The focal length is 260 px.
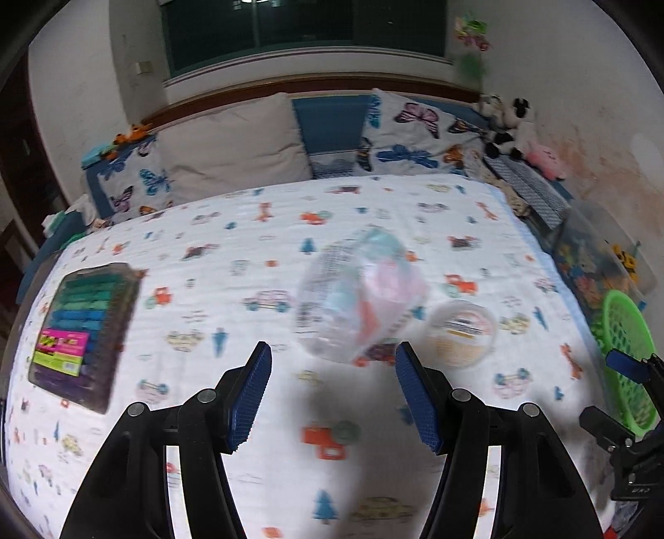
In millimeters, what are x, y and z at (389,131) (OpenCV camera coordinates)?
(238, -620, 901)

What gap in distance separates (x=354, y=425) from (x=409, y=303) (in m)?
0.118

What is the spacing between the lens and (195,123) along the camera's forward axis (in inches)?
30.47

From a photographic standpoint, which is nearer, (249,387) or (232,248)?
(249,387)

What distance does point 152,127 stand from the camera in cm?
95.5

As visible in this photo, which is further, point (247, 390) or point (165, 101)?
point (165, 101)

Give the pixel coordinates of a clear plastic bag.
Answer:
[359, 296]

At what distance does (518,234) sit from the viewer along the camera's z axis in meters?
0.334

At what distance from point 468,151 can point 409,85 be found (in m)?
0.555

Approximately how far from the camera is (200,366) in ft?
0.734

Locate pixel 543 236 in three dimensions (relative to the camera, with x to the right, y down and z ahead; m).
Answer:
(0.872, -0.188, 0.768)

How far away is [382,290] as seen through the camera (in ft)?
0.757

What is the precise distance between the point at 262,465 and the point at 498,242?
15.89 inches

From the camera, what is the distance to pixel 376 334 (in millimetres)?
214

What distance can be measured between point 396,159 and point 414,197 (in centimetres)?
66.5

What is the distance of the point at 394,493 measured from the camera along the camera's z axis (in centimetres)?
14.5

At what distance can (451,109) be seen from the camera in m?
0.935

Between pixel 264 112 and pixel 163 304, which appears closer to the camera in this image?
pixel 163 304
